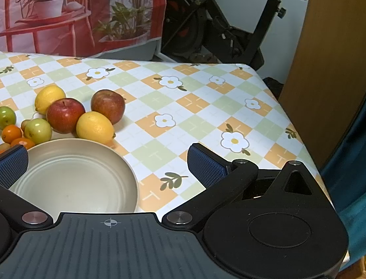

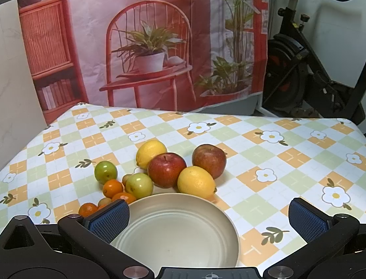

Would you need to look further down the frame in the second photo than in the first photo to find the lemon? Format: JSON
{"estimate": "yes"}

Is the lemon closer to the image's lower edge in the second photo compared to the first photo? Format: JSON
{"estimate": "yes"}

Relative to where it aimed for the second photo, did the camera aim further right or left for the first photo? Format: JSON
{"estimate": "right"}

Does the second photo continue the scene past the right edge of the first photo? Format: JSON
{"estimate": "no"}

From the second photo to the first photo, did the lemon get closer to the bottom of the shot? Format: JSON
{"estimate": "no"}

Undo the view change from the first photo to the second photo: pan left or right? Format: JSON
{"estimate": "right"}

